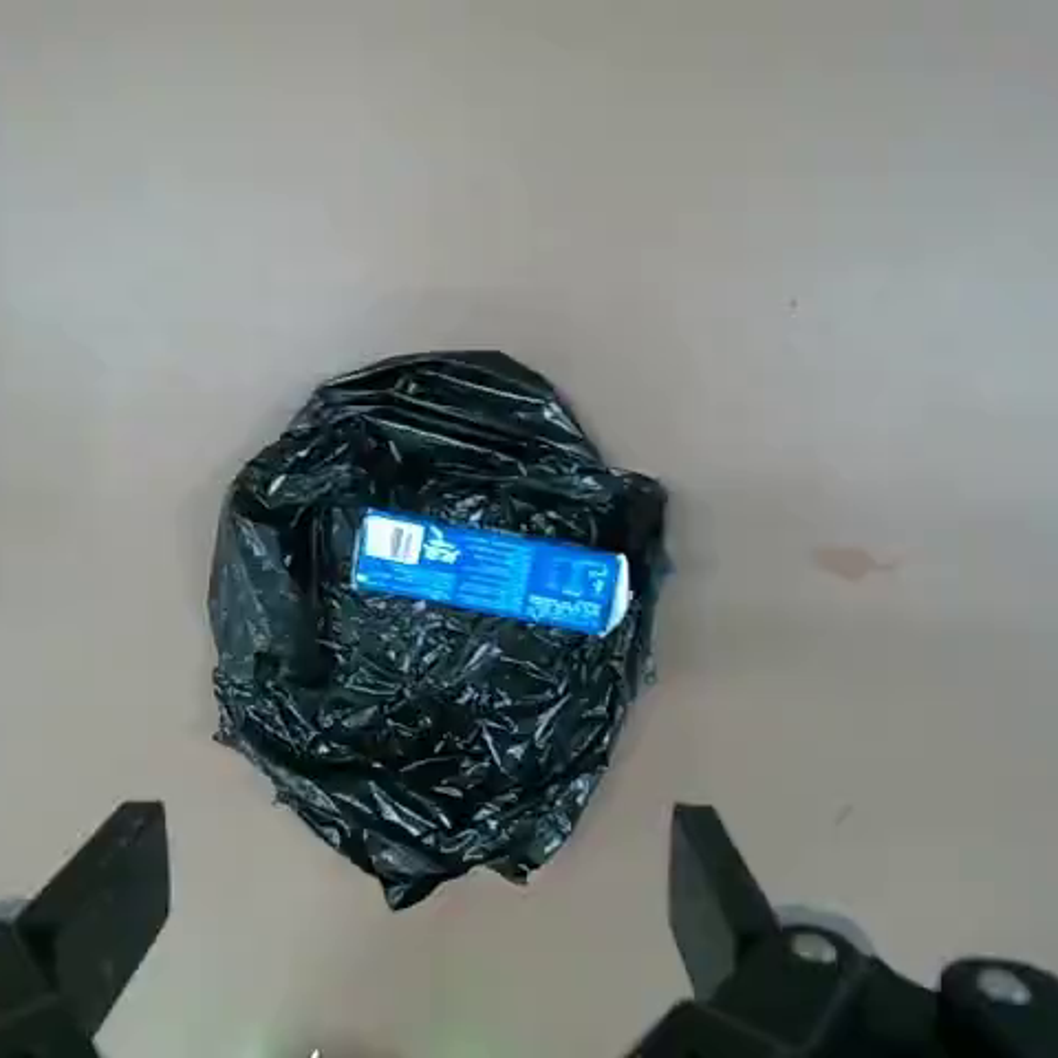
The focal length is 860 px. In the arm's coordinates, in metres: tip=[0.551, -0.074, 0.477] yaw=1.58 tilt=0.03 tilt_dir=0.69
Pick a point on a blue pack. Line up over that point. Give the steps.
Blue pack: pixel (541, 583)
Where the gripper would land: (457, 524)
Error right in the image ≈ 0.057 m
Error up in the image ≈ -0.040 m
Image right, in the arm's axes = (cos(yaw), sin(yaw)) = (cos(1.58), sin(1.58)) = (-0.009, 1.000)
Image up, in the arm's axes = (-sin(yaw), cos(yaw)) = (-1.000, -0.009)
Move = error right · image right + error up · image up = 0.057 · (-0.009, 1.000) + (-0.040) · (-1.000, -0.009) = (0.039, 0.057) m
New position = tip + move = (0.551, -0.074) + (0.039, 0.057) = (0.590, -0.017) m
Length of the move = √(0.039² + 0.057²) = 0.069 m
Lined up before the move (within 0.02 m)? 0.069 ≥ 0.02, so no
